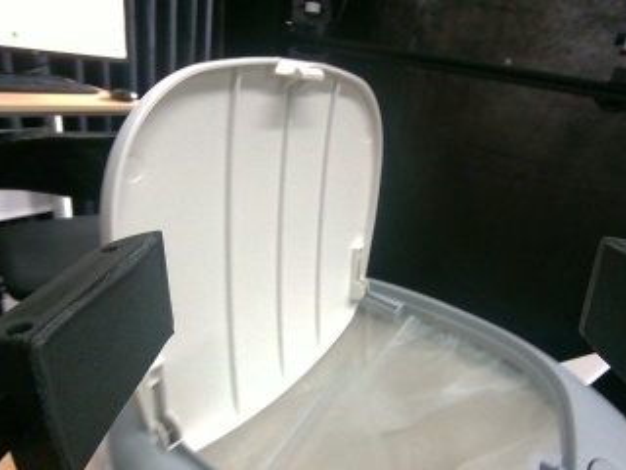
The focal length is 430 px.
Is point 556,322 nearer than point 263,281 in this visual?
No

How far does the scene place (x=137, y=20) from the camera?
6.355 feet

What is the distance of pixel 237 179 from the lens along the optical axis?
0.528 feet

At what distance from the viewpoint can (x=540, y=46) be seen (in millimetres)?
1047

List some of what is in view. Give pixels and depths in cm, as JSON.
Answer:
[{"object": "monitor", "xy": [26, 26], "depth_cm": 146.7}]

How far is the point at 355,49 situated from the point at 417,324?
1.196 metres

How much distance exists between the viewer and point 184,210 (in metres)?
0.143

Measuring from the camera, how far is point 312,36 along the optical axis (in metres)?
1.381

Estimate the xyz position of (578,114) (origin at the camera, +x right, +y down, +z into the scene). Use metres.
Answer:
(0.675, -0.307, 1.038)

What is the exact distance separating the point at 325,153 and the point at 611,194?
1.121 meters

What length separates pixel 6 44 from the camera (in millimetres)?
1454

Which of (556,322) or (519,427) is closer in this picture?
(519,427)

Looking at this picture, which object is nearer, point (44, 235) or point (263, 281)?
point (263, 281)

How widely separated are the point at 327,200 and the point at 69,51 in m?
1.739

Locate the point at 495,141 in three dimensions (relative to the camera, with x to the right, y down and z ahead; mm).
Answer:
(517, -262, 1169)

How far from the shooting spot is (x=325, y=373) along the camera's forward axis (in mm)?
275

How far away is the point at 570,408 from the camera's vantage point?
185mm

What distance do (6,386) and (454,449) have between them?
0.853 feet
